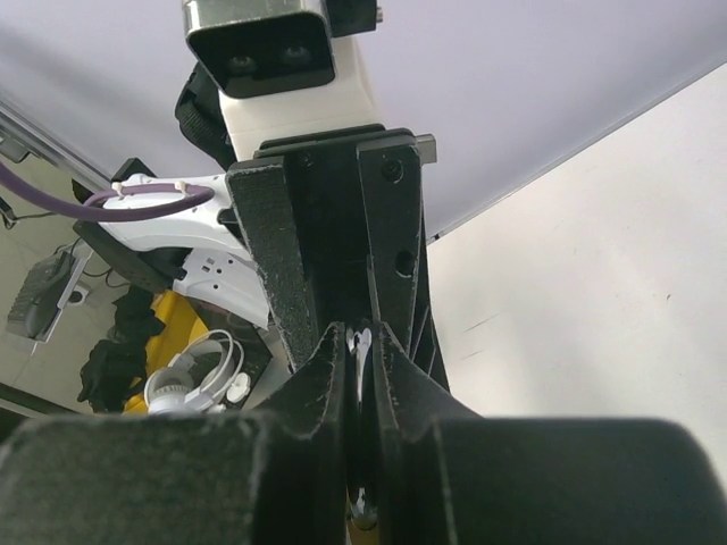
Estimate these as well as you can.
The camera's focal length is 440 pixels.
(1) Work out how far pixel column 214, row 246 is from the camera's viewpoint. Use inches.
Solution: Maybe 14.9 inches.
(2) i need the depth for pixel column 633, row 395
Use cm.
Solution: Looks like 43.5 centimeters.
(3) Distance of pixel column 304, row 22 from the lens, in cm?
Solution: Roughly 12.7 centimeters.
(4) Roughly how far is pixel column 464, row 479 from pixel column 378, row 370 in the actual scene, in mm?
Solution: About 69 millimeters.
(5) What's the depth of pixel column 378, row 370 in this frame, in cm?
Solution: 9.9 centimeters, roughly.
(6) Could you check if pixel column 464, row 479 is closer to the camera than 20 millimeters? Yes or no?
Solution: no
